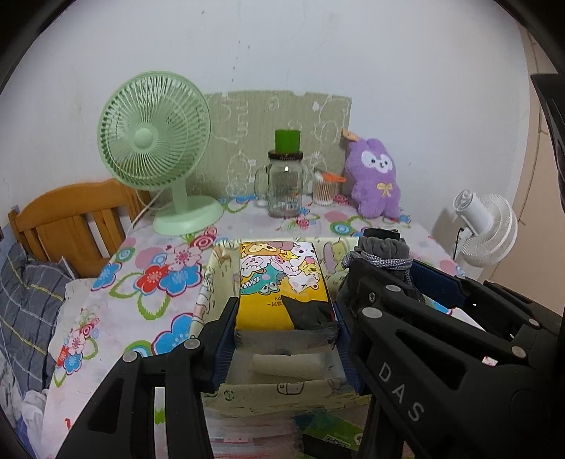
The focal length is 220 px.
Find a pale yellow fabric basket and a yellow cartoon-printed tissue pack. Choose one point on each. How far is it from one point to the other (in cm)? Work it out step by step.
Pale yellow fabric basket: at (330, 394), depth ≈ 10.3 cm
Yellow cartoon-printed tissue pack: at (285, 313), depth ≈ 9.2 cm
Offset across the image ≈ 6.3 cm
Depth offset = 10.3 − 9.2 = 1.1 cm
Total distance = √(offset across the image² + depth offset²) = √(6.3² + 1.1²) = 6.4 cm
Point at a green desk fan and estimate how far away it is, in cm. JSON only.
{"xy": [154, 125], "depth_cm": 25.0}
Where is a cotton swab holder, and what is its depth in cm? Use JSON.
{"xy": [326, 182], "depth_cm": 49.0}
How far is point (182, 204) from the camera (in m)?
0.440
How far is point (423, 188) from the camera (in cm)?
62.4
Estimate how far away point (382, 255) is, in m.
0.125
